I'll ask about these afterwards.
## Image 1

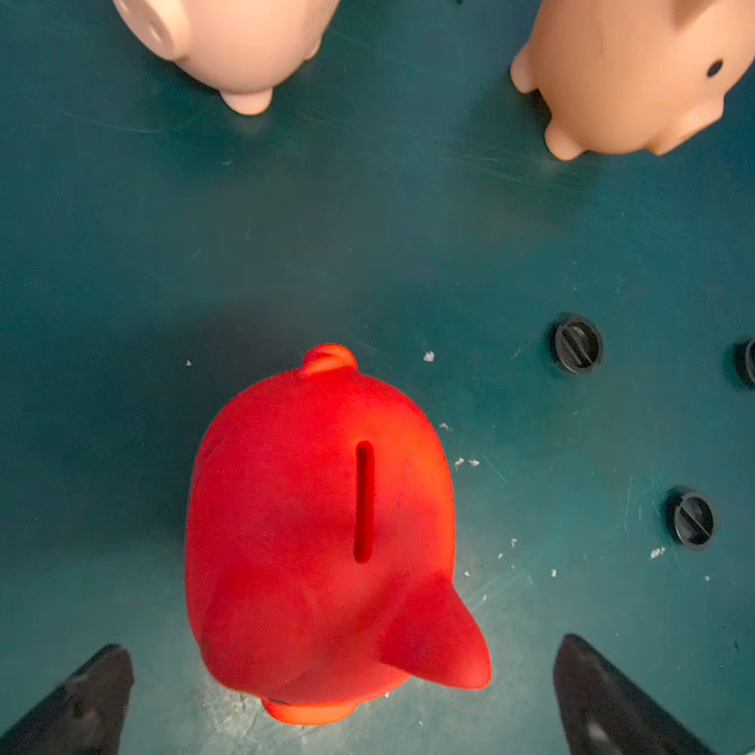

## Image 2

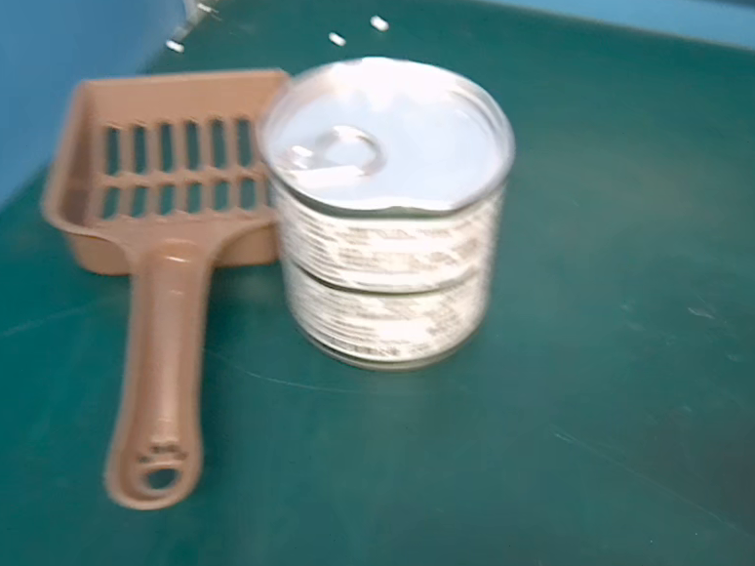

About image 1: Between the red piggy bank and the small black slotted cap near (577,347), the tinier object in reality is the small black slotted cap.
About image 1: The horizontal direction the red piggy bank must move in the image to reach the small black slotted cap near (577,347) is right.
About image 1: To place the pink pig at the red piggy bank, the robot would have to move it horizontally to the left in the image.
